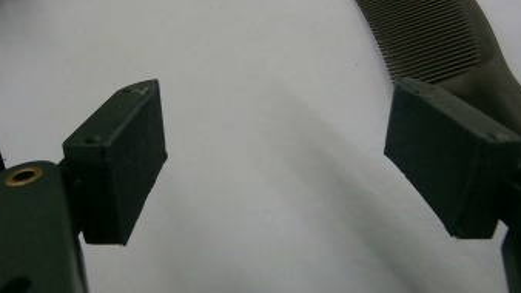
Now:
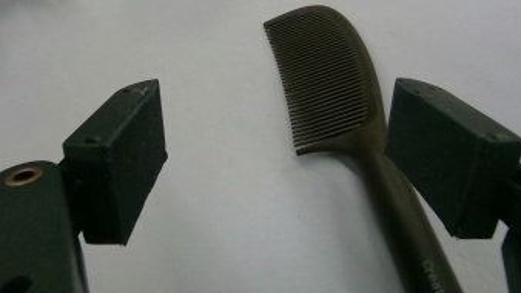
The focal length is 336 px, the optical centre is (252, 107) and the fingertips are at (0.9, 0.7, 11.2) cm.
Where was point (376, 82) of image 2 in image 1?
[488, 25]
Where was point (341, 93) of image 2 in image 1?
[445, 37]
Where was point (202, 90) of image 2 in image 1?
[277, 41]
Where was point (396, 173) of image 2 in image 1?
out of view
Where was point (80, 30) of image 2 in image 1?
out of view
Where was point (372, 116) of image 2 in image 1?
[488, 57]
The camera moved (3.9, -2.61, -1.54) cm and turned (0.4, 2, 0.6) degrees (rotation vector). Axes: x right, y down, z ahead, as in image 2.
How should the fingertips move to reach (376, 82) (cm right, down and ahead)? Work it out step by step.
Same point in image 1: (488, 25)
Lens distortion: small
With the camera's turn undone = (488, 25) rotated by (-0.4, -2, -0.6) degrees = (470, 27)
Parallax in x = 470 − 376 = 94 px
Pixels from centre = 470 − 252 = 218 px
Depth = (focal length × move right − pixels from centre × move ahead) / parallax = (336 × 3.9 − 218 × (-1.54)) / 94 = (1310.4 − (-335.72)) / 94 = 1646.12 / 94 = 17.5 cm
Right of the camera = (x − centre x) × depth / focal length = (376 − 252) × 17.5 / 336 = 6.5 cm
Down from the camera = (y − centre y) × depth / focal length = (82 − 107) × 17.5 / 336 = -1.3 cm
Offset = (right, down, depth) − fingertips = (6.5, -1.3, 17.5) − (0.9, 0.7, 11.2) = (5.6, -2.0, 6.3) cm
Between the fingers? no
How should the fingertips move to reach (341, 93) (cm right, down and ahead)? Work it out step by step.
Same point in image 1: (445, 37)
Lens distortion: small
With the camera's turn undone = (445, 37) rotated by (-0.4, -2, -0.6) degrees = (429, 39)
Parallax in x = 429 − 341 = 88 px
Pixels from centre = 429 − 252 = 177 px
Depth = (focal length × move right − pixels from centre × move ahead) / parallax = (336 × 3.9 − 177 × (-1.54)) / 88 = (1310.4 − (-272.58)) / 88 = 1582.98 / 88 = 18.0 cm
Right of the camera = (x − centre x) × depth / focal length = (341 − 252) × 18.0 / 336 = 4.8 cm
Down from the camera = (y − centre y) × depth / focal length = (93 − 107) × 18.0 / 336 = -0.8 cm
Offset = (right, down, depth) − fingertips = (4.8, -0.8, 18.0) − (0.9, 0.7, 11.2) = (3.9, -1.5, 6.8) cm
Between the fingers? no
